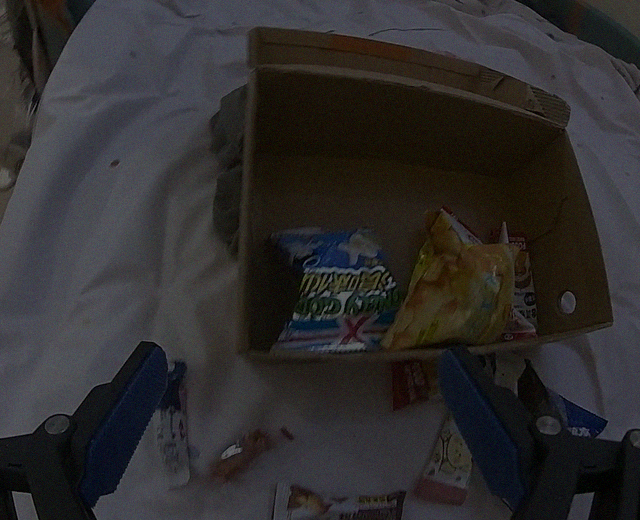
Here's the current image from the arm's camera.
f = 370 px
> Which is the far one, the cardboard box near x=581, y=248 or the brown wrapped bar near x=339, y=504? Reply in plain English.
Out of the cardboard box near x=581, y=248 and the brown wrapped bar near x=339, y=504, the one further from the camera is the cardboard box.
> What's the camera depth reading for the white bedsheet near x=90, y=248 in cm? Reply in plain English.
From where the picture was taken, the white bedsheet near x=90, y=248 is about 27.9 cm away.
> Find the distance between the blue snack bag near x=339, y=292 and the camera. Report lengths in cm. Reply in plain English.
From the lens, the blue snack bag near x=339, y=292 is about 23.2 cm away.
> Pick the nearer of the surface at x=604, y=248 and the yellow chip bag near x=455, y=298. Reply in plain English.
Of the surface at x=604, y=248 and the yellow chip bag near x=455, y=298, the one in front from the camera's view is the yellow chip bag near x=455, y=298.
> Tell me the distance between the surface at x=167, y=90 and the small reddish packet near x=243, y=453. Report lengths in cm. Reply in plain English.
Going straight from the surface at x=167, y=90 to the small reddish packet near x=243, y=453 covers 42.1 cm.
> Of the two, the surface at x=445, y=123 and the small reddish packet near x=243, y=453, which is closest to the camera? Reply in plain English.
Weighing the surface at x=445, y=123 against the small reddish packet near x=243, y=453 for camera distance, the nearer is the small reddish packet near x=243, y=453.
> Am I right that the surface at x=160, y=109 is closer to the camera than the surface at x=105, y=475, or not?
no
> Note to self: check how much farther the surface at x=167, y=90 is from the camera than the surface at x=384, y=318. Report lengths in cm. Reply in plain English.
The additional distance from the camera to the surface at x=167, y=90, beyond the surface at x=384, y=318, is 17.2 cm.
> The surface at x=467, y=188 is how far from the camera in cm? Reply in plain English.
Judging by eye, the surface at x=467, y=188 is 34.7 cm from the camera.
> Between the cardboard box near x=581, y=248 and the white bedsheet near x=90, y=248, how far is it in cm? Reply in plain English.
The distance of the white bedsheet near x=90, y=248 from the cardboard box near x=581, y=248 is about 42.8 cm.
